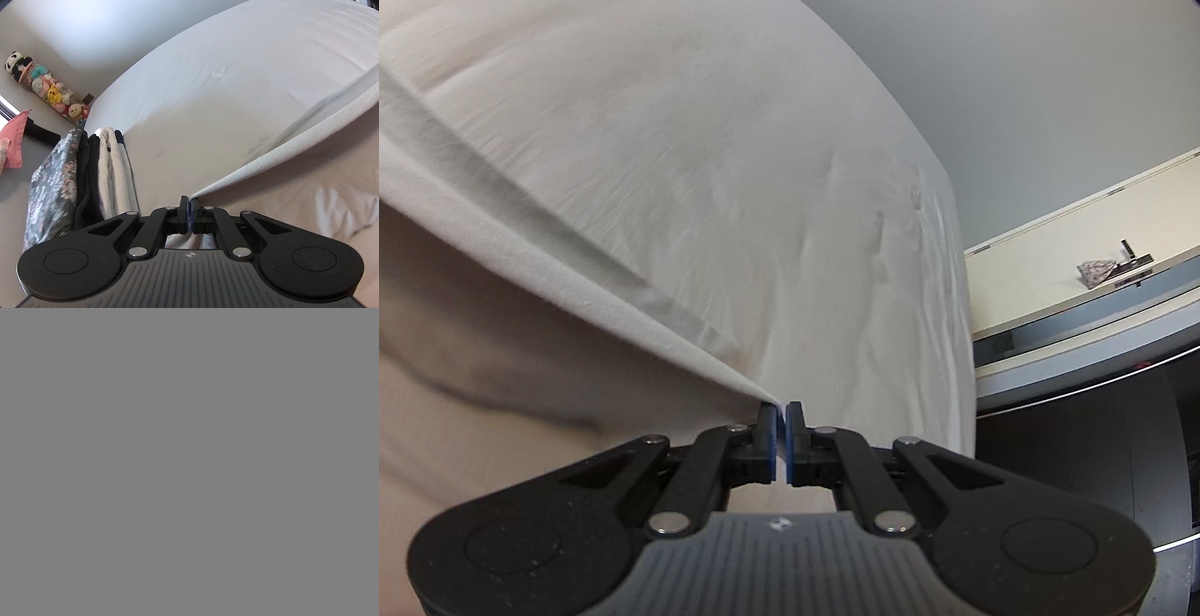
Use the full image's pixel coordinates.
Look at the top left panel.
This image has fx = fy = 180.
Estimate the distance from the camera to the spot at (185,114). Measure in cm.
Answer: ~39.7 cm
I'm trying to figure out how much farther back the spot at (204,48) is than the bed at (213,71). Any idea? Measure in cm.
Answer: ~10.4 cm
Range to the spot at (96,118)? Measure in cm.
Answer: ~73.8 cm
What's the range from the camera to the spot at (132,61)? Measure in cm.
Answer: ~151.6 cm
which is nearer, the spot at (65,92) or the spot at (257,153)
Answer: the spot at (257,153)
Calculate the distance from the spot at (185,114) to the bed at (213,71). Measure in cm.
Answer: ~15.7 cm
